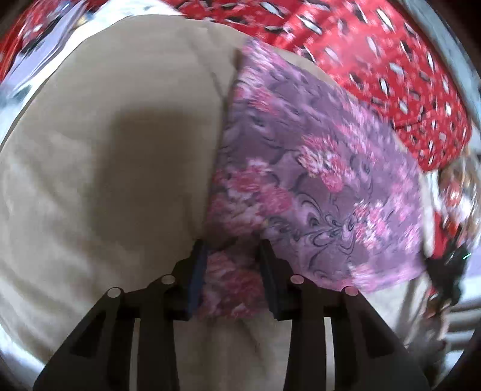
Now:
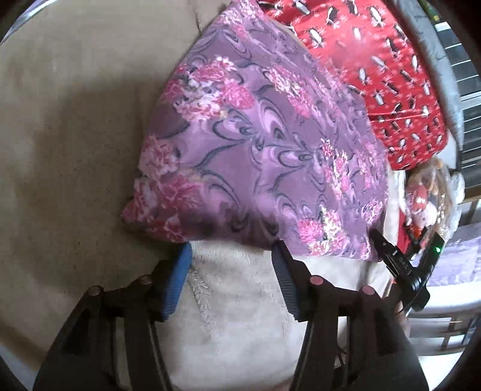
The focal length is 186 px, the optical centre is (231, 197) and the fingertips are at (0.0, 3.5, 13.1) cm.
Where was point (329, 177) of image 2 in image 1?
[360, 235]
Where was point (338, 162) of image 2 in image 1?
[372, 215]
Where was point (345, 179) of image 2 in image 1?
[380, 224]
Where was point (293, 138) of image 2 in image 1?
[326, 220]
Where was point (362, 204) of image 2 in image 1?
[399, 236]
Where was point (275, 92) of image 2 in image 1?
[309, 179]
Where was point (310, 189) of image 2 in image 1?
[339, 256]
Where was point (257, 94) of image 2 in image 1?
[293, 191]
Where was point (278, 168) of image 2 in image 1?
[312, 250]
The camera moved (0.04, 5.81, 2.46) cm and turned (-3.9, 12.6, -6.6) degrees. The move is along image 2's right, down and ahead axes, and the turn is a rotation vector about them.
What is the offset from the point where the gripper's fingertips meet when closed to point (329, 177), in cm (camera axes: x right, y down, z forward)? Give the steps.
Same point in image 1: (360, 235)
Lens distortion: too large to triangulate
Depth by eye ≈ 16.4 cm
Right of the camera ≈ 9.6 cm
Down from the camera ≈ -1.9 cm
From the fingertips = (right, down, depth) - fingertips = (9.6, -1.9, 16.4) - (0.0, 3.5, 13.1) = (9.6, -5.4, 3.3) cm
If I closed now, would that point be between the fingertips? no
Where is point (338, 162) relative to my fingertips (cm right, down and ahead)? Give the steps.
Same point in image 1: (372, 215)
Lens distortion: too large to triangulate
Depth by eye ≈ 17.9 cm
Right of the camera ≈ 11.8 cm
Down from the camera ≈ -3.9 cm
From the fingertips = (right, down, depth) - fingertips = (11.8, -3.9, 17.9) - (0.0, 3.5, 13.1) = (11.8, -7.4, 4.8) cm
If I closed now, would that point be between the fingertips? no
